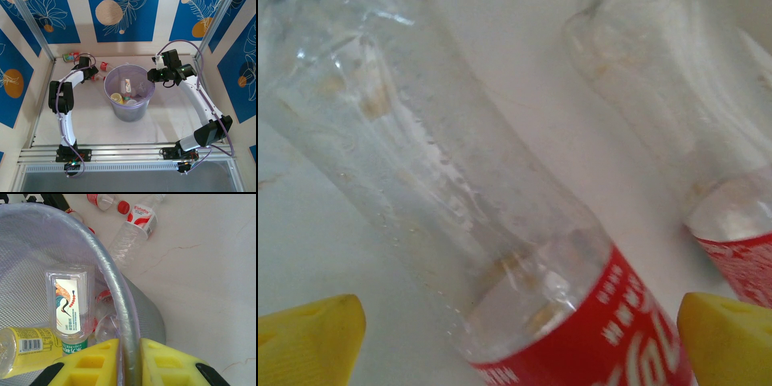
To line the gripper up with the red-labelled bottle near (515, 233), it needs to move 0.2 cm to the left.
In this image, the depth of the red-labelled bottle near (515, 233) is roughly 14.0 cm.
